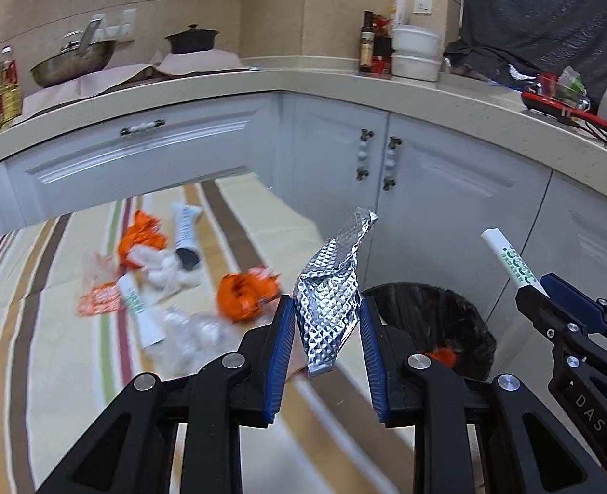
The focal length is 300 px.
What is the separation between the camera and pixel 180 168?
732 millimetres

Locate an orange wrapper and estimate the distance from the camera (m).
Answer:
(101, 297), 0.251 m

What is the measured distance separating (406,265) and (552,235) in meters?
0.346

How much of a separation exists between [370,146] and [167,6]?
1.063 m

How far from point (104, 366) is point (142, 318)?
0.059 metres

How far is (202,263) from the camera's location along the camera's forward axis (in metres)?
0.318

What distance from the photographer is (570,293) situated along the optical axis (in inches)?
4.92

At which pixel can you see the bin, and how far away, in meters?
[429, 312], 0.523 meters

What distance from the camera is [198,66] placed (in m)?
0.681

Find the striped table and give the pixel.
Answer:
(62, 355)

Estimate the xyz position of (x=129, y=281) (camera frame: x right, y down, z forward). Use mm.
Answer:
(-177, 36, 265)

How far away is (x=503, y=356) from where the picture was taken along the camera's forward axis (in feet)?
1.614

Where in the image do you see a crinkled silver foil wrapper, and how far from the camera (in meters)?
(330, 292), 0.124 meters

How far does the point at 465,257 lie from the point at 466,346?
0.566 feet

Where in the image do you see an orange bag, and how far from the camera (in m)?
(243, 295), 0.246 m

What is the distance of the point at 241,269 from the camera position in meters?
0.312

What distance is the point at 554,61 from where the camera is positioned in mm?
547

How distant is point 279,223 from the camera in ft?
1.278

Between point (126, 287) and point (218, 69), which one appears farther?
point (218, 69)

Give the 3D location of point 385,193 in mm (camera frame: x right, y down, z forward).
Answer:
(179, -117, 629)

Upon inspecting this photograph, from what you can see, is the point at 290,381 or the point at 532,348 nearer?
the point at 290,381

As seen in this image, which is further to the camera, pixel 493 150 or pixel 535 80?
pixel 535 80
